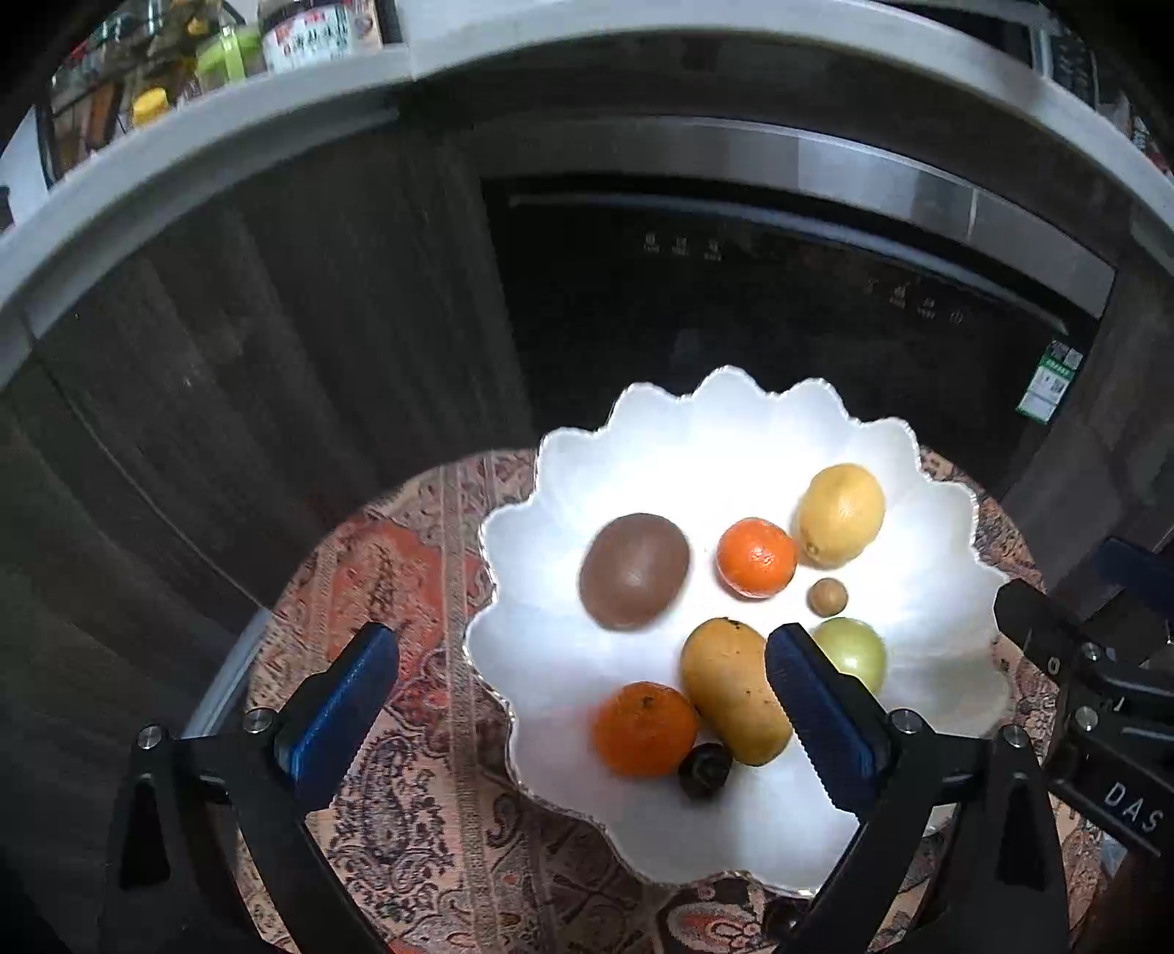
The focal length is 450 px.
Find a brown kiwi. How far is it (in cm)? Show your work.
Pixel: (635, 570)
Opposite edges: (609, 629), (657, 516)
Size in the image = √((657 - 609)² + (629 - 516)²) = 123 px
Actual size ≈ 6.3 cm
Distance = focal length × actual size / size in the image = 450 × 6.3 / 123 = 23.0 cm
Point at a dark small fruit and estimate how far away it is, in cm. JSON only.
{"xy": [703, 769], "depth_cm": 17.1}
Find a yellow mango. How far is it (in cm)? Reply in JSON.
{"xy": [735, 690], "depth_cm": 18.3}
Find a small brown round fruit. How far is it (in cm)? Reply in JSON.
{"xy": [828, 596], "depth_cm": 22.1}
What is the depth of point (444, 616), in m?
0.267
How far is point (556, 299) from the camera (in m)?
0.439
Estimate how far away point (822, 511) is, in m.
0.225
